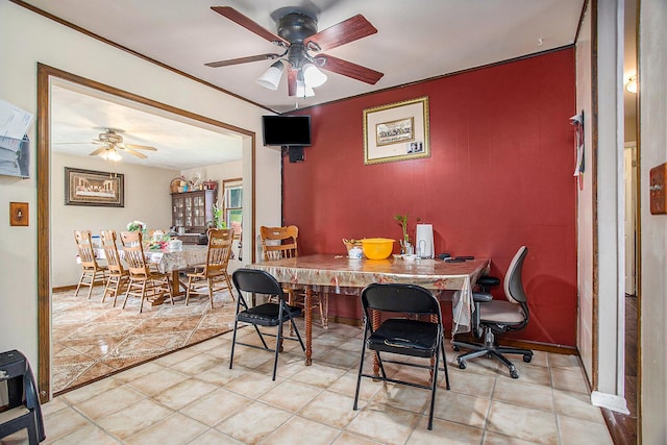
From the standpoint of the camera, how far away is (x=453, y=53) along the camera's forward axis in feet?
9.64

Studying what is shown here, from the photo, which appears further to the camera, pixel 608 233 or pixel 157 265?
pixel 157 265

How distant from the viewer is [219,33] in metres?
2.58

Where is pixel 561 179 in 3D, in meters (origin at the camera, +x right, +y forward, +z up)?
(1.90, 2.85, 0.36)

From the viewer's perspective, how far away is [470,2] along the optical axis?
7.38 ft

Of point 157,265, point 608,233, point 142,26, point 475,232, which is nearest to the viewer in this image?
point 608,233

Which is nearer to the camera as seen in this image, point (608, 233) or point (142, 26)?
point (608, 233)

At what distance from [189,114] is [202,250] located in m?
2.38

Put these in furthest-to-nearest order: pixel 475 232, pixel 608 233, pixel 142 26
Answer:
pixel 475 232
pixel 142 26
pixel 608 233

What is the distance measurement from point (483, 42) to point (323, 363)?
2890 mm

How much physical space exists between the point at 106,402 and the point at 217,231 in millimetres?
2717

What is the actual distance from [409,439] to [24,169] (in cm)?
277

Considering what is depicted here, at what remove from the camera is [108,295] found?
217 inches

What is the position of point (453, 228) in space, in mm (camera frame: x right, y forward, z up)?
(1163, 3311, -60)

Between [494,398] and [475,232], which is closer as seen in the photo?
[494,398]

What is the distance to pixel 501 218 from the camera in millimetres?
3084

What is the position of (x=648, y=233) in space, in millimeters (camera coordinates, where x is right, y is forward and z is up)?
(1040, 1130, -38)

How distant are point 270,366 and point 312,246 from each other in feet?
5.60

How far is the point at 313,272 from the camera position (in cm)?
242

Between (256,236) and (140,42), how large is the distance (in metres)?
2.13

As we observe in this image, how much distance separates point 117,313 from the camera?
14.5ft

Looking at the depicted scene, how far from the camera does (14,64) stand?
213 centimetres

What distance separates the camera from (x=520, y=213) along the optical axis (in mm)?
3008
